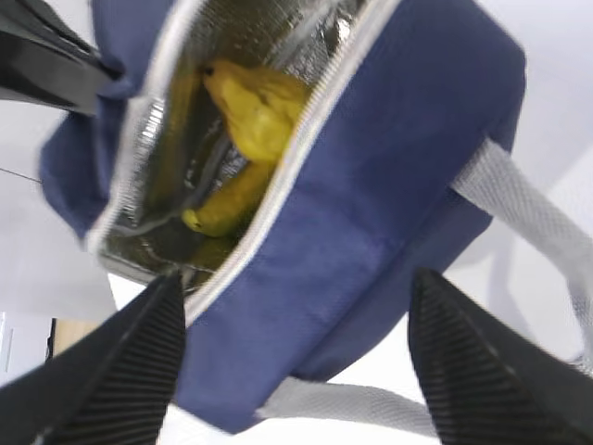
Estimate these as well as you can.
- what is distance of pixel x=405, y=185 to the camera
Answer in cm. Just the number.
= 13.7
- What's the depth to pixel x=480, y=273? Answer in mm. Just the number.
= 246
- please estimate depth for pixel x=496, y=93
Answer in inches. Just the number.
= 5.3
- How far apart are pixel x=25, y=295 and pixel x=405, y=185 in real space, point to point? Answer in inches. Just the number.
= 51.0
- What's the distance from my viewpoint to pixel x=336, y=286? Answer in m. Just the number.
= 0.151
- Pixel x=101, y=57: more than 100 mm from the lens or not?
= Yes
